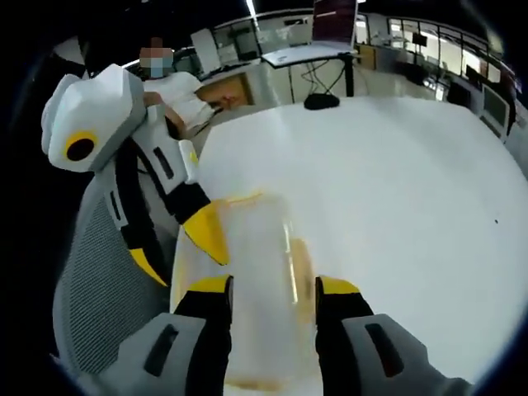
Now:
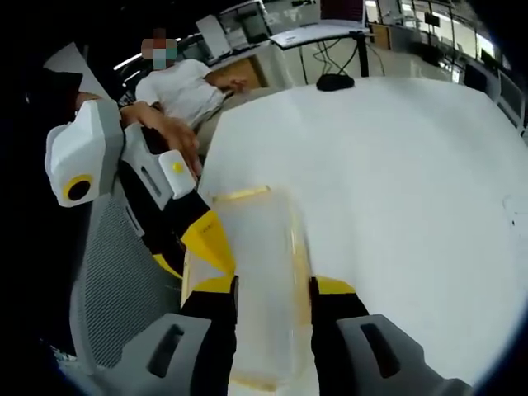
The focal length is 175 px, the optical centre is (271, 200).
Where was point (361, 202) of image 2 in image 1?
[348, 209]
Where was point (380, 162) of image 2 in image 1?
[365, 173]
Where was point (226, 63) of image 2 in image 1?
[217, 78]
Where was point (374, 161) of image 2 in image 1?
[359, 172]
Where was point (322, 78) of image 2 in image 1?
[310, 97]
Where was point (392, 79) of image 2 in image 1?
[376, 99]
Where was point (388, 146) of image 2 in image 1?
[372, 159]
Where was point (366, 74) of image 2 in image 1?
[351, 94]
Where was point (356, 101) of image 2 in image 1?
[343, 118]
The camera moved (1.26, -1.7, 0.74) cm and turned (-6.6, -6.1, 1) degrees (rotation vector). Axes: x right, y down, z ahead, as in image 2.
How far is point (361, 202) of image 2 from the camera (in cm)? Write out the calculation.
Match in image 1: (348, 209)
Lens distortion: too large to triangulate
Estimated depth ≈ 19.6 cm
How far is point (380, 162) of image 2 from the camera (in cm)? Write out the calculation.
Match in image 1: (365, 173)
Lens distortion: too large to triangulate
Estimated depth ≈ 21.3 cm
